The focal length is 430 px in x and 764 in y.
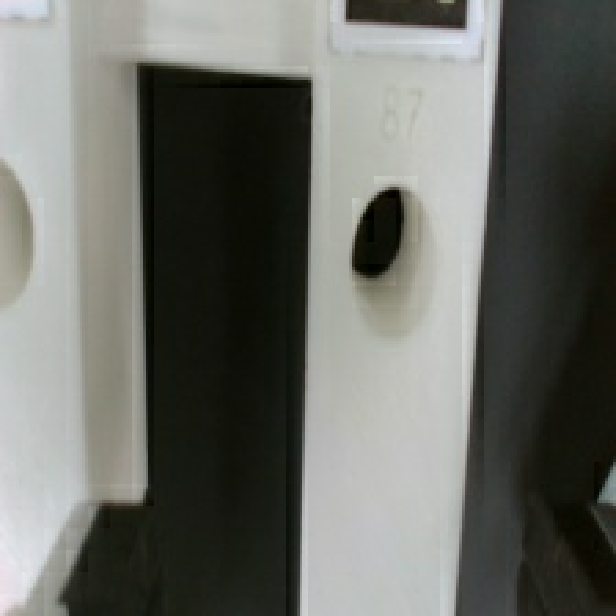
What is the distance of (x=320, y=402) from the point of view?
79 mm

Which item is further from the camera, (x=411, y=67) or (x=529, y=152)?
(x=529, y=152)

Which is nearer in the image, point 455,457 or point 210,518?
point 455,457

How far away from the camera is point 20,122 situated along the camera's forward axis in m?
0.074

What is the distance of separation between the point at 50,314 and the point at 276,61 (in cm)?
4.7

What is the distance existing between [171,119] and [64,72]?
29 mm

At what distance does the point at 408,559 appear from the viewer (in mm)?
83

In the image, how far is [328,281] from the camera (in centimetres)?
7.6

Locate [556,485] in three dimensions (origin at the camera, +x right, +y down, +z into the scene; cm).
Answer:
(6.4, 2.7, 11.3)

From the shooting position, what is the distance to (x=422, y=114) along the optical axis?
0.073 metres

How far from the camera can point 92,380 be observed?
8.3 centimetres

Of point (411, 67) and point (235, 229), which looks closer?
point (411, 67)

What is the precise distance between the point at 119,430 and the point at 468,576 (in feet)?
0.296

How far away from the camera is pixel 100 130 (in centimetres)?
8.2

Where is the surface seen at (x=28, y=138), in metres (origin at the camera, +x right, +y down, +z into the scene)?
(-0.048, -0.016, 0.074)

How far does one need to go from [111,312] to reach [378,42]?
6.1 cm

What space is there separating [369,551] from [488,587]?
2.07 inches

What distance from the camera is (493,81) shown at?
0.074 m

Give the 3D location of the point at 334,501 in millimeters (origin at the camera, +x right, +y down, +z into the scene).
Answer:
(4, 21, 81)

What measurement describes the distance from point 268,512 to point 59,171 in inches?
2.60

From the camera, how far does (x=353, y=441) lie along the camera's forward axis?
3.15 inches
